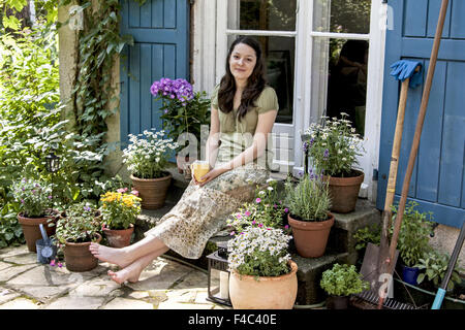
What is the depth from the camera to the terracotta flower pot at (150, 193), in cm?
427.5
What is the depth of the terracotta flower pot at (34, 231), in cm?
419.5
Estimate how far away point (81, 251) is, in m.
3.838
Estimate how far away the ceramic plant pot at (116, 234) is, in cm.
399.0
